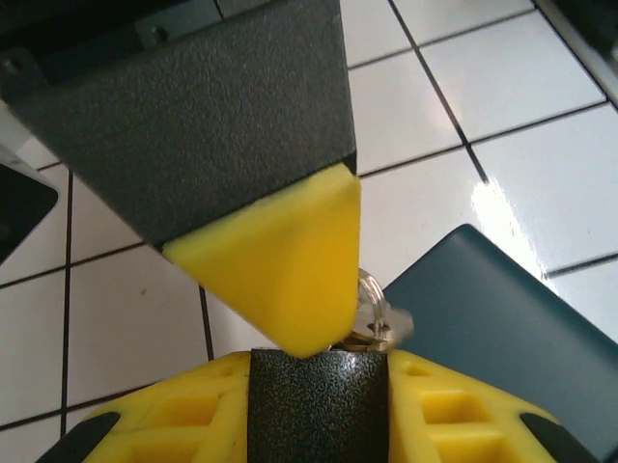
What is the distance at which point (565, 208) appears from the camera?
0.766 feet

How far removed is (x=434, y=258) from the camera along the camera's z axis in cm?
11.1

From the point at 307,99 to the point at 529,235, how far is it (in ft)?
0.725

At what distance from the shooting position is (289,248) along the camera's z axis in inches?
2.53

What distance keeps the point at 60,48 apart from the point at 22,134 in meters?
0.357

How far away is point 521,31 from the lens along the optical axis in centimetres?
29.2

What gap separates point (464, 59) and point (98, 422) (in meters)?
0.322

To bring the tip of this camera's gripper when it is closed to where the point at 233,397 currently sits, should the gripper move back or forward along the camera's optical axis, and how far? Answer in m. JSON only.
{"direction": "back", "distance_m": 0.022}

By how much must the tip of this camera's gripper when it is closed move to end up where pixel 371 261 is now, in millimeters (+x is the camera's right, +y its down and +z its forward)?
(39, -16, 148)

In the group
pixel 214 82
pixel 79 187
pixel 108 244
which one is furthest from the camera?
pixel 79 187

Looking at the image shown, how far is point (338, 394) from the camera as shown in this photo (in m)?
0.082

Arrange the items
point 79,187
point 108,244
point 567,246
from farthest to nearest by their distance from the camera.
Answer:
point 79,187
point 108,244
point 567,246

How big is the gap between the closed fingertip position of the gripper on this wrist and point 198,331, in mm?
168

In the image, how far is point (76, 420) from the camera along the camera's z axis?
0.062m

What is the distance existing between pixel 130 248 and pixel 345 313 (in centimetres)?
24.1

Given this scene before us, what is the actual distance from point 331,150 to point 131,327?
0.238 meters

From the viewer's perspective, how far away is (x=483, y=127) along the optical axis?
265mm

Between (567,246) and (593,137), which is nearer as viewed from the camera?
(567,246)

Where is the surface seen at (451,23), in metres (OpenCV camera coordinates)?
(0.117, -0.171, 0.307)

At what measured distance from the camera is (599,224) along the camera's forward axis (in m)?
0.226

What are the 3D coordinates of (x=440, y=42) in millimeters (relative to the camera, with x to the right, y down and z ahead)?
(106, -152, 301)

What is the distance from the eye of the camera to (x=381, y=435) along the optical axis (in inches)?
3.19

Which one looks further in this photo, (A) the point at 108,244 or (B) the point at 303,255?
(A) the point at 108,244

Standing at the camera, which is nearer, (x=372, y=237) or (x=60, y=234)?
(x=372, y=237)

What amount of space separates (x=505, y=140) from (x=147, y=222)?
0.264 m

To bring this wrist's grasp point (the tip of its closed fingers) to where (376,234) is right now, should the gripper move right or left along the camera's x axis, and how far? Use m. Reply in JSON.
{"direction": "right", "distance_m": 0.043}

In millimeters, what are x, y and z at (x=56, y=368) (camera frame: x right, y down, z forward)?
(-166, 90, 250)
